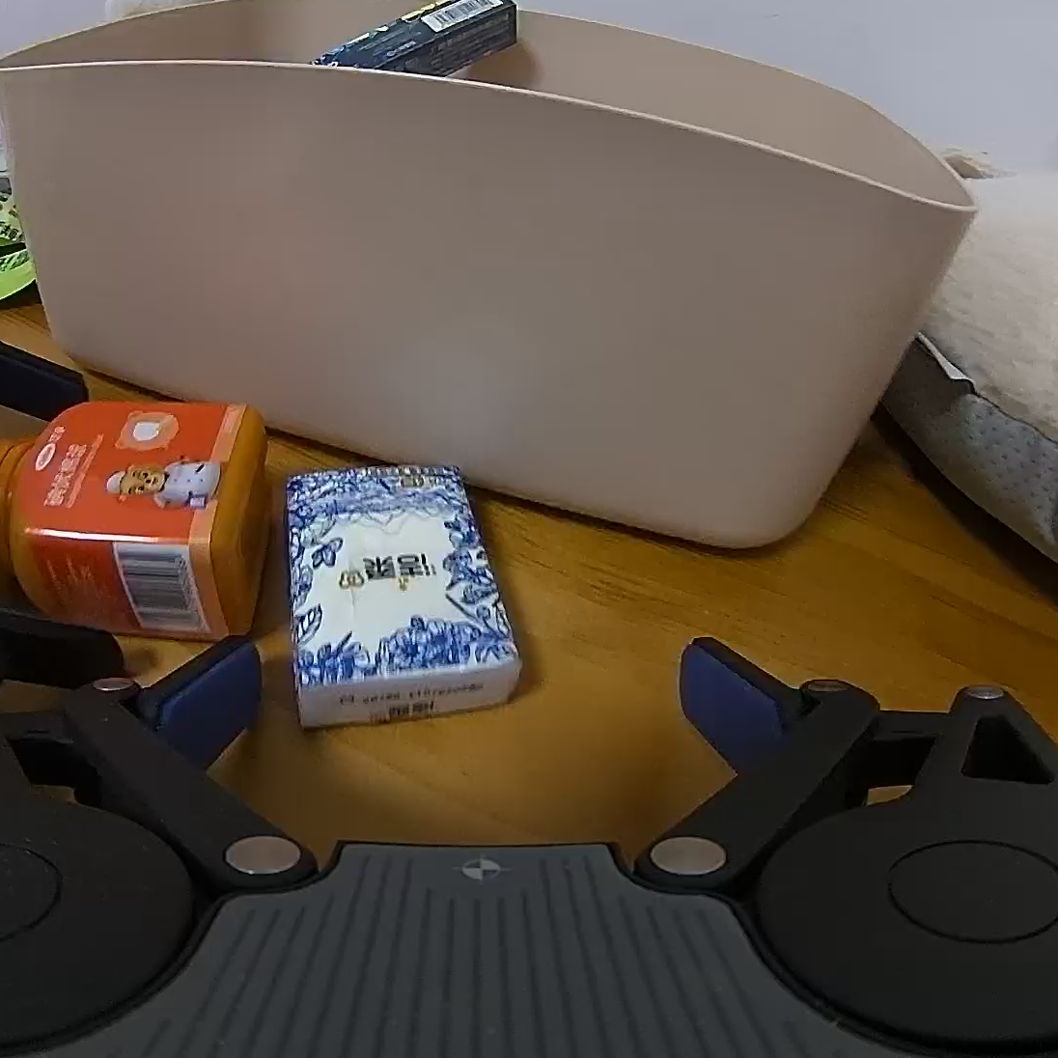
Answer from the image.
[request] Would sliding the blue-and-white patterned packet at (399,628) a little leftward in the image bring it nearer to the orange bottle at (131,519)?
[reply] Yes.
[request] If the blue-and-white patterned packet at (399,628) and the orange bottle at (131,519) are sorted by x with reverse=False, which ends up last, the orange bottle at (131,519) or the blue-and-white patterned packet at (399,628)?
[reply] The blue-and-white patterned packet.
